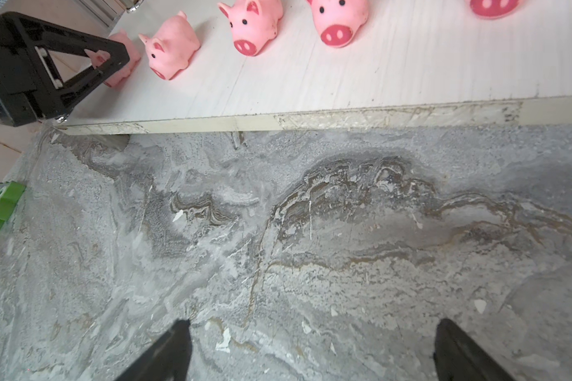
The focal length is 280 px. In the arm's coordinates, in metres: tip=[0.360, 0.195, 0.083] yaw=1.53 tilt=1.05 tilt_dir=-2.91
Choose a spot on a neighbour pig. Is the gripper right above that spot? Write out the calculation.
Neighbour pig: at (173, 44)
Spot straight below the gripper: (371, 342)
Gap right in the image ≈ -0.118 m
Gap up in the image ≈ 0.188 m
Image right, in the arm's axes = (cos(yaw), sin(yaw)) = (cos(1.53), sin(1.53)) = (0.041, 0.999)
Image up, in the arm's axes = (-sin(yaw), cos(yaw)) = (-0.999, 0.041)
Move = gap right * image right + gap up * image up = -0.118 * (0.041, 0.999) + 0.188 * (-0.999, 0.041) = (-0.193, -0.110) m
Goal = tip + move = (0.360, 0.195) + (-0.193, -0.110) = (0.167, 0.085) m
Length of the move = sqrt((-0.193)^2 + (-0.110)^2) = 0.222 m
Lined up (within 0.02 m)? 0.222 >= 0.02, so no
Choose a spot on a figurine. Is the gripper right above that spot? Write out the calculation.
Figurine: at (99, 56)
Spot straight below the gripper: (371, 342)
Gap right in the image ≈ -0.199 m
Gap up in the image ≈ 0.203 m
Image right, in the arm's axes = (cos(yaw), sin(yaw)) = (cos(1.53), sin(1.53)) = (0.041, 0.999)
Image up, in the arm's axes = (-sin(yaw), cos(yaw)) = (-0.999, 0.041)
Move = gap right * image right + gap up * image up = -0.199 * (0.041, 0.999) + 0.203 * (-0.999, 0.041) = (-0.211, -0.190) m
Goal = tip + move = (0.360, 0.195) + (-0.211, -0.190) = (0.149, 0.005) m
Length of the move = sqrt((-0.211)^2 + (-0.190)^2) = 0.284 m
Lined up (within 0.02 m)? 0.284 >= 0.02, so no
